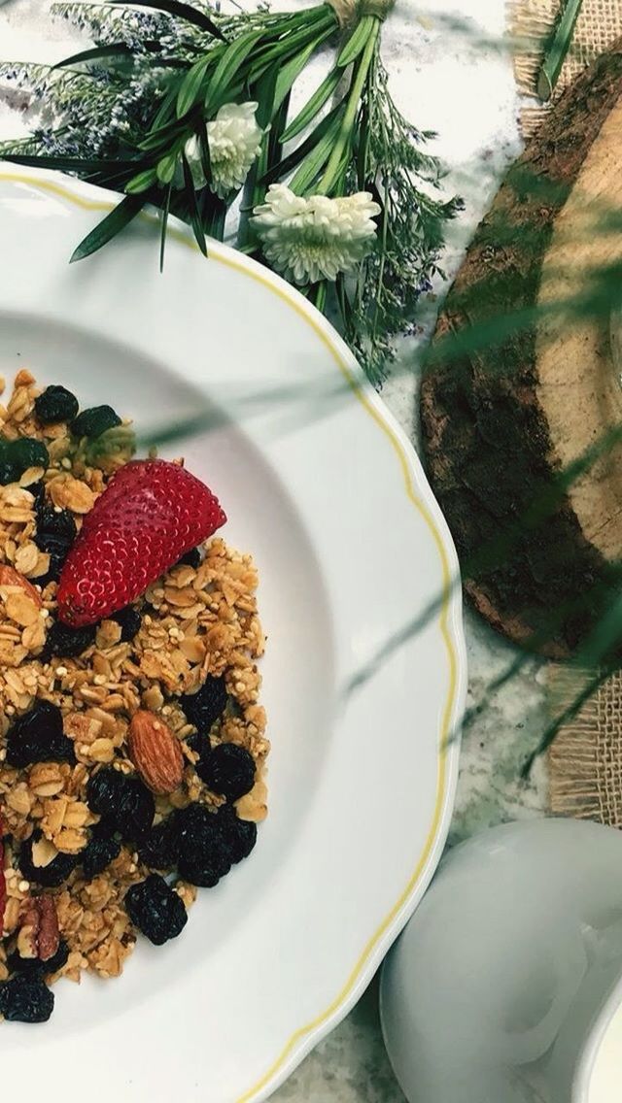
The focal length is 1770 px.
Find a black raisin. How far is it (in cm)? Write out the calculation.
Pixel: (201, 848)
Endpoints: (192, 804), (210, 886)
Span in the image = sqrt((210 - 192)^2 + (886 - 804)^2) = 84 px
Physical span ≈ 2.0 cm
Distance = focal length * physical span / span in the image = 1770 * 2.0 / 84 = 42.1 cm
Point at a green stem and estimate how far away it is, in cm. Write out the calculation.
Pixel: (350, 112)
Endpoints: (324, 193), (377, 18)
Span in the image = sqrt((377 - 324)^2 + (193 - 18)^2) = 183 px
Physical span ≈ 4.2 cm
Distance = focal length * physical span / span in the image = 1770 * 4.2 / 183 = 40.6 cm
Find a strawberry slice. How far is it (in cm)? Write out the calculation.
Pixel: (135, 537)
Endpoints: (59, 618), (192, 476)
Span in the image = sqrt((192 - 59)^2 + (618 - 476)^2) = 195 px
Physical span ≈ 4.4 cm
Distance = focal length * physical span / span in the image = 1770 * 4.4 / 195 = 39.9 cm
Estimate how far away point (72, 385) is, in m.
0.411
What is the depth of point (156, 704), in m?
0.410
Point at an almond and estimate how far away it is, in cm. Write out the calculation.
Pixel: (155, 752)
Endpoints: (139, 712), (170, 792)
Span in the image = sqrt((170 - 139)^2 + (792 - 712)^2) = 86 px
Physical span ≈ 2.0 cm
Distance = focal length * physical span / span in the image = 1770 * 2.0 / 86 = 41.2 cm
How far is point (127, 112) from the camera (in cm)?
40.4
